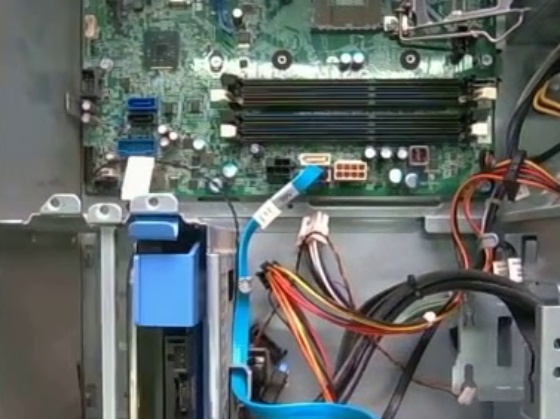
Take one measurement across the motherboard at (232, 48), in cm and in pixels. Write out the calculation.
Real size ~ 24.3 cm
Edges: (83, 48), (495, 48)
Size in the image = 495 - 83 = 412 px
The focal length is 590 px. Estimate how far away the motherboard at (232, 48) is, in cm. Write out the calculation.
Depth = focal length * real size / size in the image = 590 * 24.3 / 412 = 34.8 cm
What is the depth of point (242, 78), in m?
0.348
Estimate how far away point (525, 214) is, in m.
0.288
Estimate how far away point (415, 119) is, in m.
0.339
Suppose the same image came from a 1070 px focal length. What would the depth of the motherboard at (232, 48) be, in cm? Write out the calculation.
Depth = focal length * real size / size in the image = 1070 * 24.3 / 412 = 63.1 cm
